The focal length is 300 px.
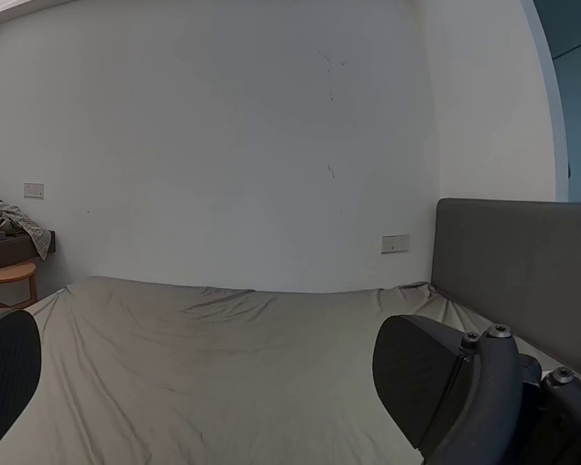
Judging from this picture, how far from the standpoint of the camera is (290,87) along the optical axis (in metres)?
1.468

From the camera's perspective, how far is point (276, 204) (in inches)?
60.85

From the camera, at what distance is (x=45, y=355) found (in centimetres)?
67.3

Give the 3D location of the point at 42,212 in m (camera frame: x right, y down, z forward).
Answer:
(-1.502, -0.049, 1.386)

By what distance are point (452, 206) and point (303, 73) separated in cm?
107.2

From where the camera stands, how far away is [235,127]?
1.462m

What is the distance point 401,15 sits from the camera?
4.860 ft

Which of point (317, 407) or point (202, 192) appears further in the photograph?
point (202, 192)

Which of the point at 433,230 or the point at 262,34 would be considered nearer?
the point at 262,34

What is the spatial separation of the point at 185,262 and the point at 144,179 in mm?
507

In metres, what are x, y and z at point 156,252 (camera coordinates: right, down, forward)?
(-0.714, 0.128, 1.508)

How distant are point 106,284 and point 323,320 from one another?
1124 millimetres

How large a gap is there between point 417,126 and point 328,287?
1.022m

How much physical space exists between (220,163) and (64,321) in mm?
1064

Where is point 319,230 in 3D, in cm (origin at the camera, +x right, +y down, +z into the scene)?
(15.6, -0.6, 159.1)

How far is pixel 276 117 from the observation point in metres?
1.482

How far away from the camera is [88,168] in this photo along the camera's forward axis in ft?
4.554

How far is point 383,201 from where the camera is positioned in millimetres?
1612

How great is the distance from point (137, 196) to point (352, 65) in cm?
142.1

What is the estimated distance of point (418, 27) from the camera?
59.16 inches
